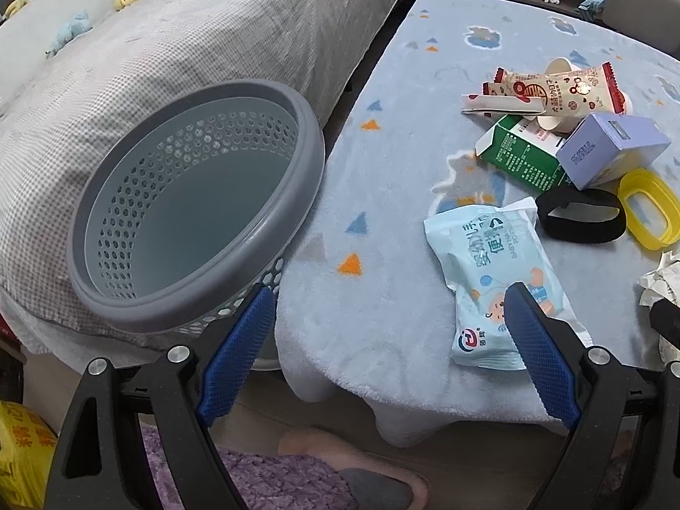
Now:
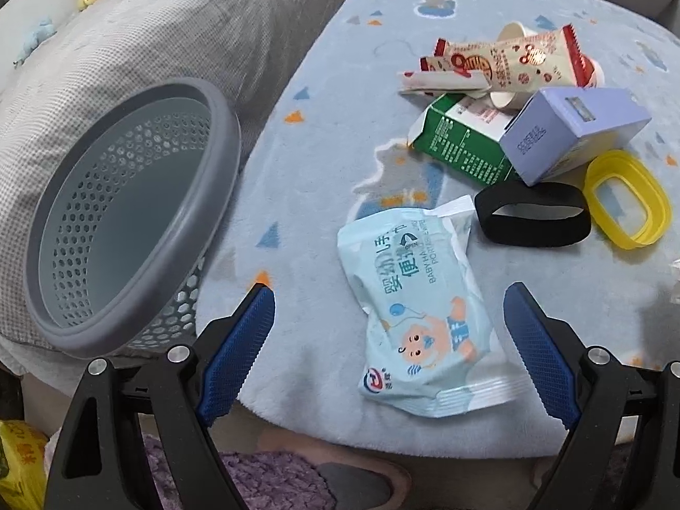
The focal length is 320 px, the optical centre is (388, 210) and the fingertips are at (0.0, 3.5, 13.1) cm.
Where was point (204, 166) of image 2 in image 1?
[298, 157]
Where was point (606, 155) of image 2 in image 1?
[634, 173]
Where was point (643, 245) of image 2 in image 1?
[666, 246]
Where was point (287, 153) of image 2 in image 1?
[368, 156]
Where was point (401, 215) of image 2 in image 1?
[478, 210]
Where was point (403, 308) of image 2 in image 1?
[491, 279]
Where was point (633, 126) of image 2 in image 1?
[655, 148]
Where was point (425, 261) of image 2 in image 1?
[508, 241]
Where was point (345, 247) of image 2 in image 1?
[435, 233]
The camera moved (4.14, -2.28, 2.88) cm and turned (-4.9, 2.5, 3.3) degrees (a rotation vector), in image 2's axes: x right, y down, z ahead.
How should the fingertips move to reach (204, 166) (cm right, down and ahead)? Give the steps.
In image 1: (298, 157)
Lens distortion: too large to triangulate
Depth ≈ 17.2 cm
Right of the camera ≈ -11.3 cm
Down from the camera ≈ -2.7 cm
Offset = (right, down, depth) − fingertips = (-11.3, -2.7, 17.2) − (0.0, 3.5, 13.1) = (-11.3, -6.2, 4.1) cm
If I closed now, would that point be between the fingertips? no
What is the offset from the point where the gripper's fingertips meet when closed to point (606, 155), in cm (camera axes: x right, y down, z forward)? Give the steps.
In image 1: (634, 173)
Lens distortion: too large to triangulate
Depth ≈ 19.0 cm
Right of the camera ≈ 15.7 cm
Down from the camera ≈ -3.9 cm
Offset = (right, down, depth) − fingertips = (15.7, -3.9, 19.0) − (0.0, 3.5, 13.1) = (15.7, -7.4, 5.9) cm
If I closed now, would that point be between the fingertips? no
